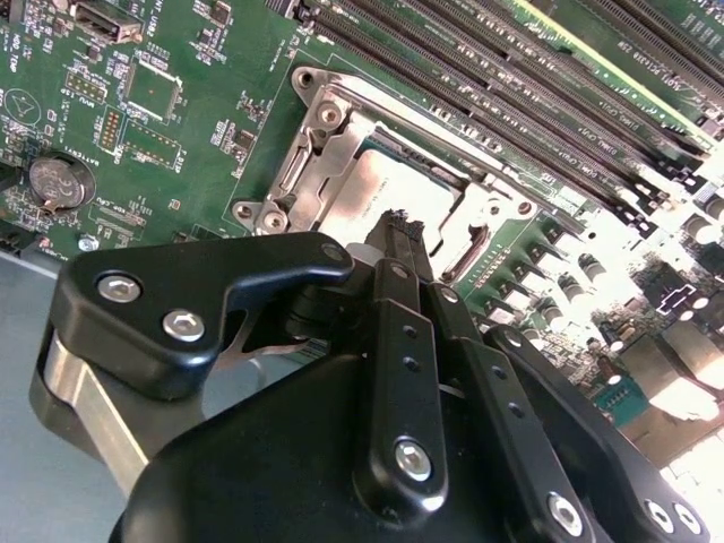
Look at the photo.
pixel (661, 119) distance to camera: 5.9 inches
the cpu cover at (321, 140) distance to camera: 6.2 inches
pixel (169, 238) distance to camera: 7.3 inches
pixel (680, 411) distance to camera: 7.4 inches
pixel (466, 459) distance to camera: 3.1 inches
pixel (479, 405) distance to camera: 3.3 inches
